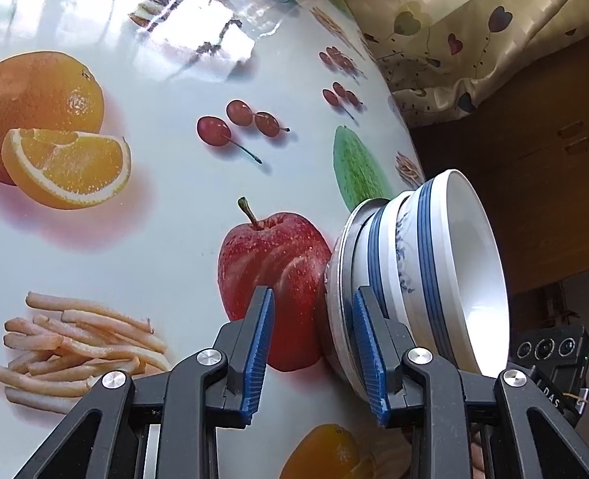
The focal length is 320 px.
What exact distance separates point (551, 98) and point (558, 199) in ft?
1.057

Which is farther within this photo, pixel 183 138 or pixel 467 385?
pixel 183 138

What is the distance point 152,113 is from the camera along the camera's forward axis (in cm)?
12.9

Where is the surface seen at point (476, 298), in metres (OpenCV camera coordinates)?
(0.114, 0.039, 0.177)

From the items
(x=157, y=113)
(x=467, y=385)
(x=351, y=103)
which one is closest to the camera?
(x=467, y=385)

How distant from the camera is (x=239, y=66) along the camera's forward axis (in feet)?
0.597

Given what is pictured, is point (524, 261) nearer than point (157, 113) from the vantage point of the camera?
No

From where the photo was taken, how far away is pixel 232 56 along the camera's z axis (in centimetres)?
17.8

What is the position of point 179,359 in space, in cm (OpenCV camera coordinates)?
(-4.4, 4.6, 11.1)

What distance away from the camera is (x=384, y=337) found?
0.288ft

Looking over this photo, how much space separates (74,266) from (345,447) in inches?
6.35

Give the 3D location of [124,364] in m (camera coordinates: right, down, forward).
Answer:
(-0.060, 0.045, 0.095)

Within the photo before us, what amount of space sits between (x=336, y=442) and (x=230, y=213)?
0.441 ft

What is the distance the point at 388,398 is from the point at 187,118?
14.4 centimetres

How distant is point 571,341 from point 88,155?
335 mm

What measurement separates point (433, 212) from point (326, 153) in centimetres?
12.5

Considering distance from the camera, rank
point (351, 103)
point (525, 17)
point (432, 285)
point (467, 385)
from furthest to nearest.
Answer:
1. point (525, 17)
2. point (351, 103)
3. point (432, 285)
4. point (467, 385)

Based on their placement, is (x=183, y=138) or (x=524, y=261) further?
(x=524, y=261)

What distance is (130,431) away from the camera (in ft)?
0.191

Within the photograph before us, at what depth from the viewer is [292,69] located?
22.5 centimetres

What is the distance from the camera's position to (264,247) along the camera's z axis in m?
0.158

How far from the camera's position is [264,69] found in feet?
0.655

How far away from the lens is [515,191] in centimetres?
80.7
